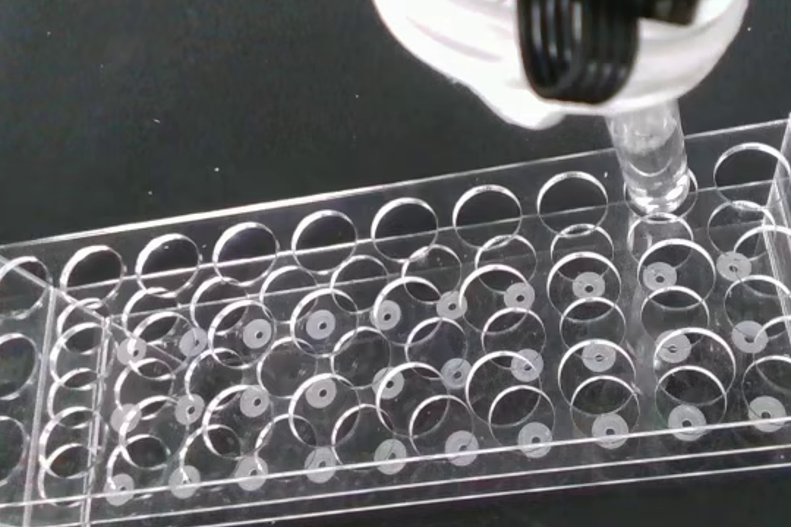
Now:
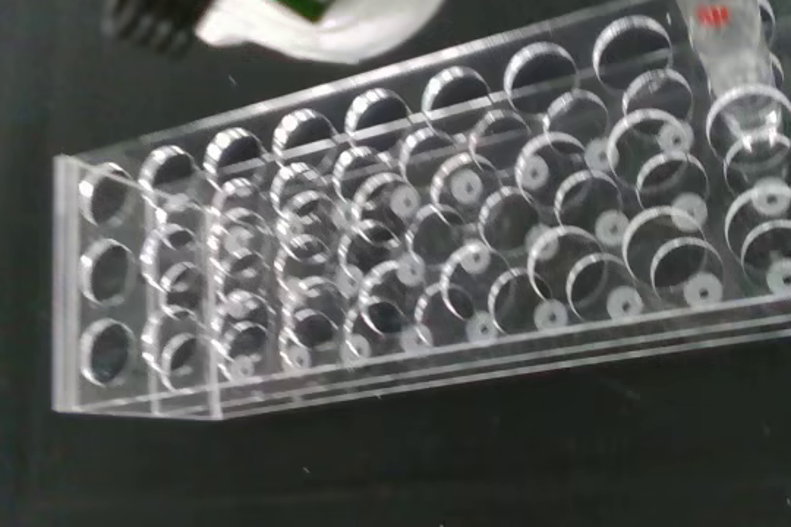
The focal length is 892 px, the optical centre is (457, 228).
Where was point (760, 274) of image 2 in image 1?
[662, 416]
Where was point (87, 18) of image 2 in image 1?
out of view
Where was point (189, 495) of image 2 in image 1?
out of view
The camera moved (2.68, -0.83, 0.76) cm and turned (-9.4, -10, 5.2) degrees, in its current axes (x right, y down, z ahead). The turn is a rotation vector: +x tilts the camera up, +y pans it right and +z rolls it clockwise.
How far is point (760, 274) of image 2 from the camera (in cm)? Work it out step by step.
Match in image 1: (662, 416)
Lens distortion: small
Without the rotation = (662, 416) rotated by (9.4, 10, -5.2) degrees = (839, 246)
Disparity in x = 839 - 760 = 79 px
Pixels from centre = 839 - 457 = 382 px
Depth = (focal length * move right - pixels from centre * move ahead) / disparity = (892 * 2.68 - 382 * 0.76) / 79 = (2390.56 - 290.32) / 79 = 2100.24 / 79 = 26.6 cm
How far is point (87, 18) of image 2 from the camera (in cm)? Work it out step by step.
Match in image 1: out of view, so can't triangulate
Depth ~ 39.1 cm
